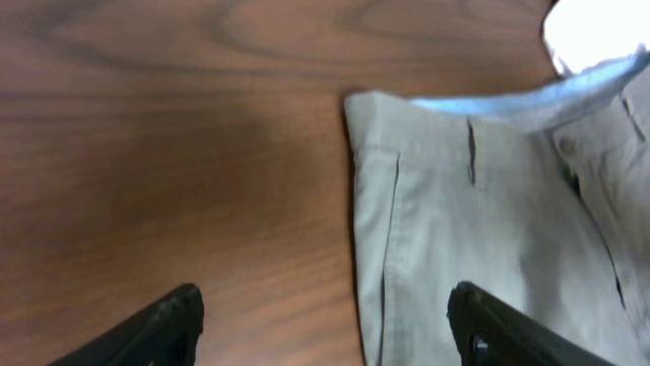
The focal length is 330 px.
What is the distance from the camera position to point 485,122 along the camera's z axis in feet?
0.937

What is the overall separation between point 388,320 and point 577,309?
0.515ft

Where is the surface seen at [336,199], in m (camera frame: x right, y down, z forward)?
(0.006, 0.010, 0.214)

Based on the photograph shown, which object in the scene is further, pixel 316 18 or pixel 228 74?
pixel 316 18

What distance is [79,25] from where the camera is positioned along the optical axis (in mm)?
181

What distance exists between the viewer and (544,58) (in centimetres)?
35.4

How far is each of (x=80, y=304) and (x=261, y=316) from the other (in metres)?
0.084

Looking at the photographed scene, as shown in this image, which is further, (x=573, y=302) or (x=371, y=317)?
(x=573, y=302)

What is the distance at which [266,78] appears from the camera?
0.712 feet

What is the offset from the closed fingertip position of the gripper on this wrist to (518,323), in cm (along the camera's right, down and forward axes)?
(4.0, -0.5, -2.8)

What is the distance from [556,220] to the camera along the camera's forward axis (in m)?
0.282

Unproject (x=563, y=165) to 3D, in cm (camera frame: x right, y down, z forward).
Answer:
(22.0, -1.7, 30.6)

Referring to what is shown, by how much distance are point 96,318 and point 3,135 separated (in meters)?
0.097

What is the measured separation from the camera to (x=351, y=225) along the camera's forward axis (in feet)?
0.699

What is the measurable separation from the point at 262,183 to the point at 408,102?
0.130 metres

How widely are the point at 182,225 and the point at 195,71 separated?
0.094m

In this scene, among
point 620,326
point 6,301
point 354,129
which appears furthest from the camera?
point 620,326

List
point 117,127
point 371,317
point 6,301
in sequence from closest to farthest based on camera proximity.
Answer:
point 6,301 → point 117,127 → point 371,317

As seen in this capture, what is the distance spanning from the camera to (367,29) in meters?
0.263

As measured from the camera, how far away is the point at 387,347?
0.198 m

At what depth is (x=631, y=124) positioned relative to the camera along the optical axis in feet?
1.057

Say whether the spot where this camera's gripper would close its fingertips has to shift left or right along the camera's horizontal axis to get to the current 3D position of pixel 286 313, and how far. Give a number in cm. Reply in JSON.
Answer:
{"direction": "left", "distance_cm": 2.2}

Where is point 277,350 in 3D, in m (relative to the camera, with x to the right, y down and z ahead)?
(-0.027, 0.089, 0.177)

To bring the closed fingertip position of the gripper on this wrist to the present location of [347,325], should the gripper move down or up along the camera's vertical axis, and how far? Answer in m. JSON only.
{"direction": "down", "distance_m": 0.050}

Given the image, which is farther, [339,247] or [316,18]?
[316,18]

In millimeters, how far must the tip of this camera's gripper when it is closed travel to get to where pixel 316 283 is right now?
102

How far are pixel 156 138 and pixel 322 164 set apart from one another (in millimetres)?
98
